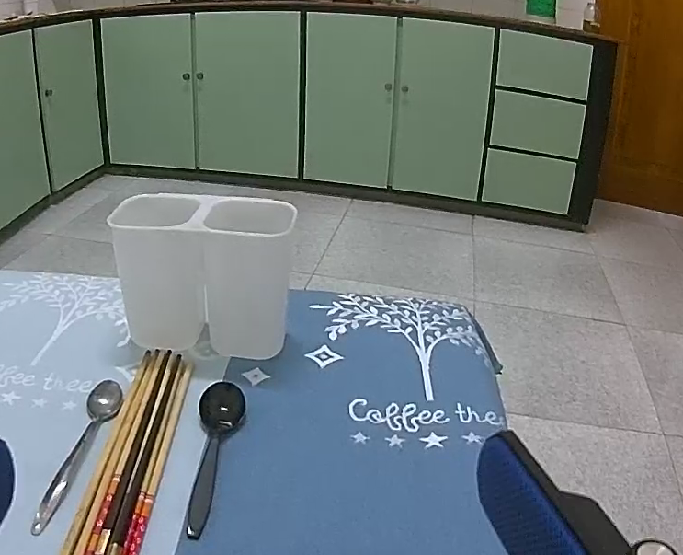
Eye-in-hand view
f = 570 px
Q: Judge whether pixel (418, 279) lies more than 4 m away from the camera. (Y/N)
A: N
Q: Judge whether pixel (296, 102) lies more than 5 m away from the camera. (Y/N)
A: N
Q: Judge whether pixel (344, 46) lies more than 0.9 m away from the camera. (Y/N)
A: Y
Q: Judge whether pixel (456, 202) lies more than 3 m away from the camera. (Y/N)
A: N
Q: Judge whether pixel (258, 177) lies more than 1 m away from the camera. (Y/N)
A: Y
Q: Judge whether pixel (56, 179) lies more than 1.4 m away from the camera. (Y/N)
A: Y
